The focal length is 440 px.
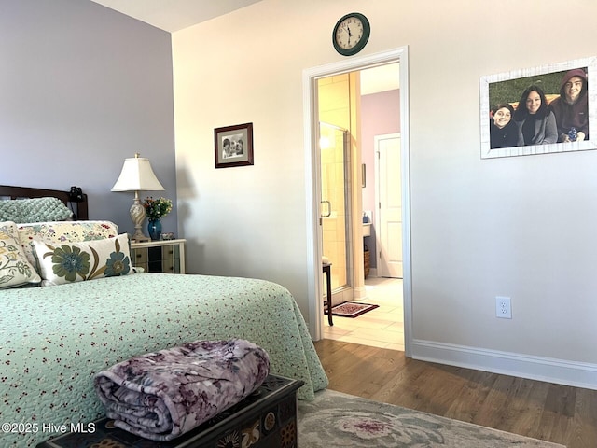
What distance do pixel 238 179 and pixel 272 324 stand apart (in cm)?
195

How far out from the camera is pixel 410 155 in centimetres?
294

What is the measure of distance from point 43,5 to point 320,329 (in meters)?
3.21

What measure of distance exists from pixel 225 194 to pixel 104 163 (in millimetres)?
1024

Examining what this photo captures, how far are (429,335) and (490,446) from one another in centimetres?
110

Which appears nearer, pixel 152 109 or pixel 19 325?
pixel 19 325

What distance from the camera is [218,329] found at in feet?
5.87

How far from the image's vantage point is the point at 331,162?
473cm

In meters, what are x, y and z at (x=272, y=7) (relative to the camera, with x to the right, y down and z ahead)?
(-0.21, -1.74, 3.52)

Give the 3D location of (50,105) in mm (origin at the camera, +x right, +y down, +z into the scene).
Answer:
(-1847, -880, 3266)

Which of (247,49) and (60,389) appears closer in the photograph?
(60,389)

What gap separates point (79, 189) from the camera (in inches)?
133

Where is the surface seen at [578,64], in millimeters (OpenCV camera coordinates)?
(1529, -867, 2389)

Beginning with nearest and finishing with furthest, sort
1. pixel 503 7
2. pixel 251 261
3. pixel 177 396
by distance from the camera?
1. pixel 177 396
2. pixel 503 7
3. pixel 251 261

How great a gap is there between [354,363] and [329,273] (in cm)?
109

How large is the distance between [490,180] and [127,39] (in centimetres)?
319

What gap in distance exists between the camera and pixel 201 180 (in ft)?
13.3

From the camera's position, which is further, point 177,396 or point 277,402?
point 277,402

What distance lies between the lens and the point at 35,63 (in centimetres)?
318

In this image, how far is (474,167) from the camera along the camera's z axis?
2719 millimetres

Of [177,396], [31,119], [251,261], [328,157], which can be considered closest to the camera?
[177,396]

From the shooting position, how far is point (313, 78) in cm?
335

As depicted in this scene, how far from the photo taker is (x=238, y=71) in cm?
375
